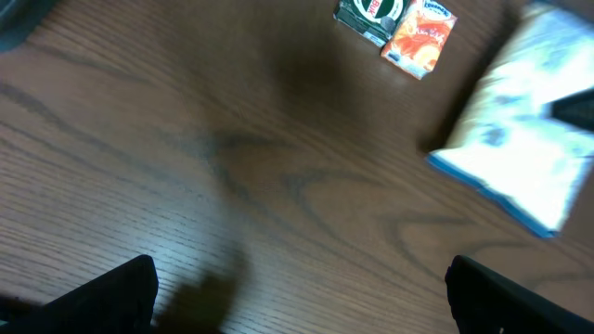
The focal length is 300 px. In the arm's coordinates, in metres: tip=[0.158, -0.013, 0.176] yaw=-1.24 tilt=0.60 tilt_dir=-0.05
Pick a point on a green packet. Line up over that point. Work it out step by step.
Green packet: pixel (372, 17)
Spot straight below the gripper: (246, 222)
Gap right in the image ~ 0.112 m
Gap up in the image ~ 0.198 m
Image right, in the arm's axes = (cos(yaw), sin(yaw)) = (cos(-1.24), sin(-1.24)) = (0.325, -0.946)
Image up, in the arm's axes = (-sin(yaw), cos(yaw)) = (0.946, 0.325)
Move = gap right * image right + gap up * image up = 0.112 * (0.325, -0.946) + 0.198 * (0.946, 0.325) = (0.224, -0.042) m
Goal = tip + move = (0.158, -0.013) + (0.224, -0.042) = (0.382, -0.055) m
Distance to move = sqrt(0.224**2 + (-0.042)**2) = 0.228 m
Lined up already (within 0.02 m)? 0.228 >= 0.02, so no
